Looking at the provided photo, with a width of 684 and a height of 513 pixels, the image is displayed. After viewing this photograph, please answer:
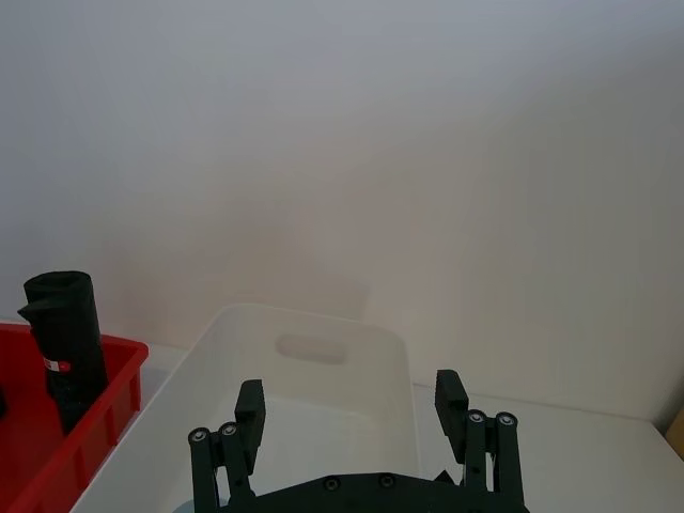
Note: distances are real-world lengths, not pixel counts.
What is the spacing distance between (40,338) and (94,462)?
0.117m

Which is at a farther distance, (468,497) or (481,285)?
(481,285)

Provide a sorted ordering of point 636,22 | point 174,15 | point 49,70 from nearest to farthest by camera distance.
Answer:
point 636,22 → point 174,15 → point 49,70

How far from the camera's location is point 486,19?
36.7cm

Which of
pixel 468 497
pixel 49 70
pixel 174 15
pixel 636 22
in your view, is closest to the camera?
pixel 468 497

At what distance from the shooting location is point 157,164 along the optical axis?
451mm

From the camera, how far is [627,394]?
0.502 meters

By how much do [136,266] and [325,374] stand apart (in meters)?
0.260

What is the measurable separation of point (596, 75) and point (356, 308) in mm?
331

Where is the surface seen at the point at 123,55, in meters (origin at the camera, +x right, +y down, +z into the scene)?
(-0.214, -0.200, 0.411)

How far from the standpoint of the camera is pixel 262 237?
474 mm

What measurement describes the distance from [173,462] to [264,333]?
14.5cm

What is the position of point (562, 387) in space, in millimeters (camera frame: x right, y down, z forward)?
(270, 159, 507)

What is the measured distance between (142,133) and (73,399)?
0.877 feet

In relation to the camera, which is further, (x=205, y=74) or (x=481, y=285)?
(x=481, y=285)

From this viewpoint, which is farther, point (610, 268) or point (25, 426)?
point (610, 268)

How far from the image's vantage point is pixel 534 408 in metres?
0.509

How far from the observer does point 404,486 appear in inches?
4.04

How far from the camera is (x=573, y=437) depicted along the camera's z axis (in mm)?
468

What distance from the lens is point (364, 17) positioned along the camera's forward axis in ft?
1.241

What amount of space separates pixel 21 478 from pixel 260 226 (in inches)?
12.16

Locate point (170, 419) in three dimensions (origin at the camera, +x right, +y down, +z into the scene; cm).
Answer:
(-13.6, 13.0, 33.5)

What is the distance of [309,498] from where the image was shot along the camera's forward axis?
10.0cm
